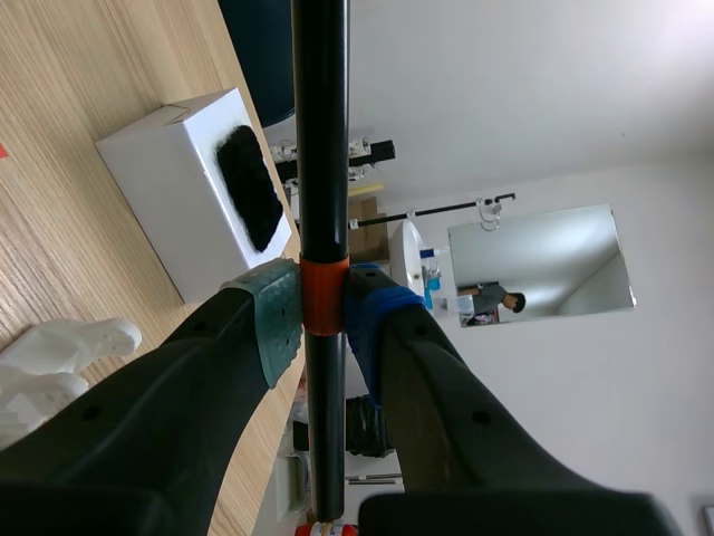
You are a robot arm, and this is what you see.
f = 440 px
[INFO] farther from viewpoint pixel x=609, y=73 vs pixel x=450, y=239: pixel x=450, y=239
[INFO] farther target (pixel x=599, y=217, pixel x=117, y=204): pixel x=599, y=217
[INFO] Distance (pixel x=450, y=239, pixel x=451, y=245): 0.04 m
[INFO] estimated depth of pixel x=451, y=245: 2.68 m
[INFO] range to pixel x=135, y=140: 0.31 m
